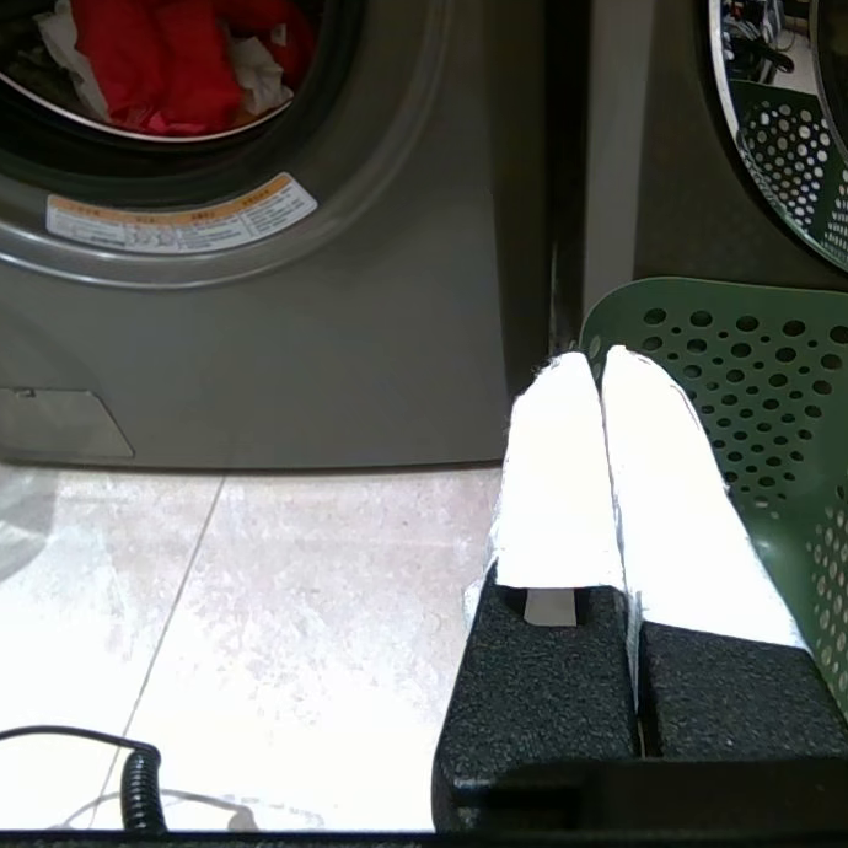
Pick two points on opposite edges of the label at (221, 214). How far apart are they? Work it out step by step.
Actual span ~ 24.8 cm
Edges: (49, 232), (318, 204)
Apparent span = sqrt((318 - 49)**2 + (232 - 204)**2) = 270 px
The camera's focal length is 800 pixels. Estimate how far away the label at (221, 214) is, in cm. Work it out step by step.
Distance = focal length * actual span / apparent span = 800 * 24.8 / 270 = 73.5 cm
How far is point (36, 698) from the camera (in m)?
0.763
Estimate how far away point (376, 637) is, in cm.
79.9
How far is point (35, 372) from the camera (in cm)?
80.6
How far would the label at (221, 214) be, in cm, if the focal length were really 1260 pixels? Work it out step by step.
Distance = focal length * actual span / apparent span = 1260 * 24.8 / 270 = 115.7 cm
